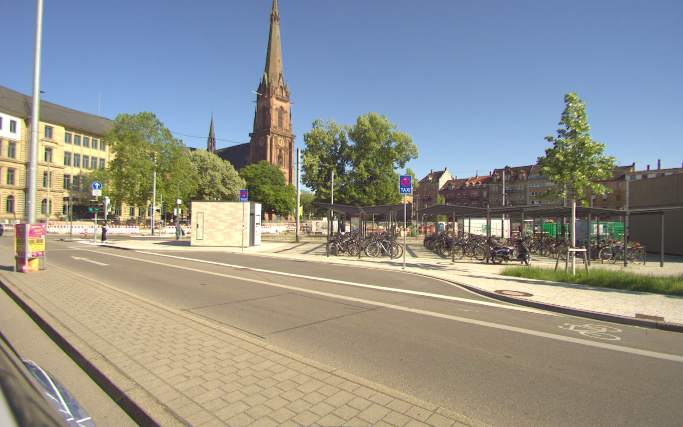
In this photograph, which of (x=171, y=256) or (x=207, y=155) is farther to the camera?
(x=207, y=155)

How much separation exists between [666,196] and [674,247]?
9.58ft

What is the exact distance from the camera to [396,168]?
2431 inches

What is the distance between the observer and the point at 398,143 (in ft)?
205

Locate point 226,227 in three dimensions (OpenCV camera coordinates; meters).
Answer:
(-6.83, 0.96, 22.17)

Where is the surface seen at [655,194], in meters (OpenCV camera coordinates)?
(19.61, -1.10, 21.81)

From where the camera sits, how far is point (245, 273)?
11.2m

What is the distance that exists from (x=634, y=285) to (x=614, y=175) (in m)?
3.34

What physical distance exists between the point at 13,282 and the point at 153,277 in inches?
112

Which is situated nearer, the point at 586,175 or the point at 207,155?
the point at 586,175

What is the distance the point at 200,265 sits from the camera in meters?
13.4

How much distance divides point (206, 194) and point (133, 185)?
13673 mm

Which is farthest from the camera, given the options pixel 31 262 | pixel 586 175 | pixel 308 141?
pixel 308 141

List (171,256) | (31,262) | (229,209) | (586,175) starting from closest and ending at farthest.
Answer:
1. (31,262)
2. (586,175)
3. (171,256)
4. (229,209)

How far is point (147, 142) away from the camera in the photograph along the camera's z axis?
6554 cm

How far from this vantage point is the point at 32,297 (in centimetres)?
634

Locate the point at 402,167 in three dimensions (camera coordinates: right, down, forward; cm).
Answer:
(1149, -758, 6132)

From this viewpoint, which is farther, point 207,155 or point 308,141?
point 207,155

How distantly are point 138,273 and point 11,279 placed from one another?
9.41 ft

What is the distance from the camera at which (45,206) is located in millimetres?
64928

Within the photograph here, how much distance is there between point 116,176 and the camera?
6344 cm

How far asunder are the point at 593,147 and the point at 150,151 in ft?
213

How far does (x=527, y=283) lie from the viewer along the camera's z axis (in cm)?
977
